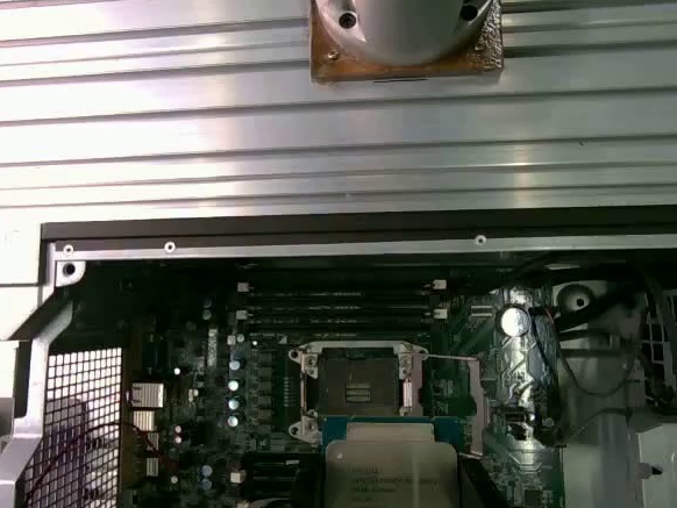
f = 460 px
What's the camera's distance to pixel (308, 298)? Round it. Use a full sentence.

The image puts pixel (308, 298) at a depth of 14 inches.

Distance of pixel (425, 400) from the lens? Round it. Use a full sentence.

Pixel (425, 400) is at a depth of 13 inches.

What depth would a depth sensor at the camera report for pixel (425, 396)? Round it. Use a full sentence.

By my estimate, pixel (425, 396) is 13 inches from the camera.

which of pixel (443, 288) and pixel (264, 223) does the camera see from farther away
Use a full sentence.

Of pixel (443, 288) and pixel (264, 223), the one with the larger depth is pixel (443, 288).

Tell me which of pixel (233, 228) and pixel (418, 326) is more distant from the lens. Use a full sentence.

As for pixel (233, 228) and pixel (418, 326), the farther away is pixel (418, 326).

